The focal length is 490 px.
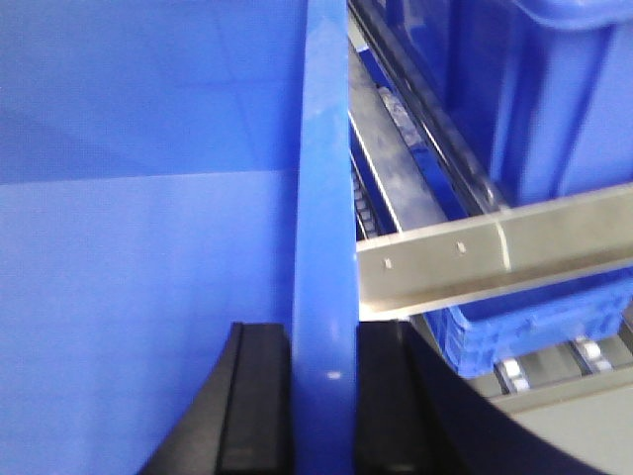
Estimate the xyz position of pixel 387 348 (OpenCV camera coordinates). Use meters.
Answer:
(0.015, 0.026, 0.099)

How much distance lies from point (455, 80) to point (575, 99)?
133 millimetres

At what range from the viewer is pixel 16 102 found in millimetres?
273

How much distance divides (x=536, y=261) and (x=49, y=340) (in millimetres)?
350

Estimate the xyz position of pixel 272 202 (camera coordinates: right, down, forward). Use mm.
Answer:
(-29, -14, 330)

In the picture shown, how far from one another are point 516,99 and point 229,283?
0.228 meters

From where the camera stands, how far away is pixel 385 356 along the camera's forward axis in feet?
0.318

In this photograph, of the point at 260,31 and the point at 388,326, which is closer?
the point at 388,326

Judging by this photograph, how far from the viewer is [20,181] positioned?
339 millimetres

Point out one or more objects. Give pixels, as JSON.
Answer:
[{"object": "angle bar", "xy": [495, 252]}]

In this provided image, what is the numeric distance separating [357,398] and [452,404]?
0.057 ft

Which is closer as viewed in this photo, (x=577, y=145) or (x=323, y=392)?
(x=323, y=392)

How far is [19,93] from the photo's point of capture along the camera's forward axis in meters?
0.268

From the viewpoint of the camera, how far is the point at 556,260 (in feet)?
1.289

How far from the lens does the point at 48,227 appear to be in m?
0.328

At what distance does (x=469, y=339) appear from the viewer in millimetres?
758

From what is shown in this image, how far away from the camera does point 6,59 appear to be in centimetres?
24.2
